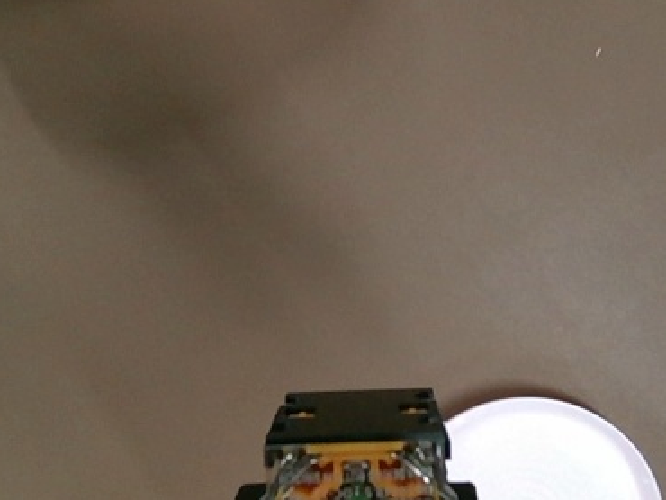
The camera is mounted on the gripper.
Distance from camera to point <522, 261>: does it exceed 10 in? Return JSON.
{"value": true}

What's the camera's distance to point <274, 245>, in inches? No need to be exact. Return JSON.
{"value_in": 19}

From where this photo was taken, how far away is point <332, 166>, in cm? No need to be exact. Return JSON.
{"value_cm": 47}

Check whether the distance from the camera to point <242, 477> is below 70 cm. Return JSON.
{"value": true}

